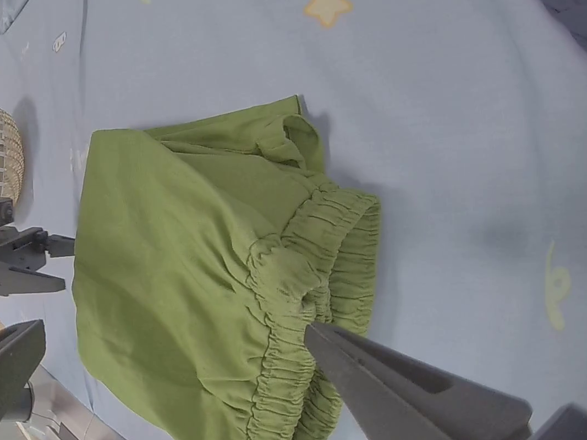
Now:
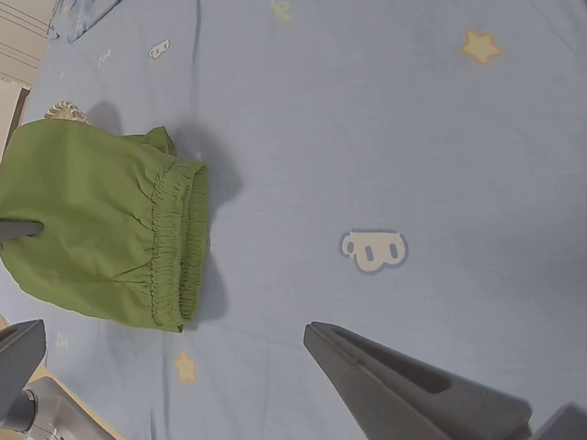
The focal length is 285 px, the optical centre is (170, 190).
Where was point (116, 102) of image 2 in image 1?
[33, 96]
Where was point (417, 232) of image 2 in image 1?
hidden
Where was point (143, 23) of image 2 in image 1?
[49, 14]
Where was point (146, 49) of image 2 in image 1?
[51, 42]
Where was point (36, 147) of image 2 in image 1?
moved
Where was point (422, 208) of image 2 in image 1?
hidden
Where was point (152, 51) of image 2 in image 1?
[55, 44]
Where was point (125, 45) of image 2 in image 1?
[37, 38]
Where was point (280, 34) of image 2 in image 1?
[141, 19]
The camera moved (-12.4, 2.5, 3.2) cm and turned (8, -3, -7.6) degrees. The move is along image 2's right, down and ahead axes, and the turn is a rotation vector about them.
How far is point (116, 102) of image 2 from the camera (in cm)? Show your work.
Match in image 1: (33, 96)
Lens distortion: too large to triangulate
Depth ≈ 53.7 cm
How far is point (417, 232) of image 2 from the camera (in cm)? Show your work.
Match in image 1: hidden, so can't triangulate
Depth ≈ 17.2 cm
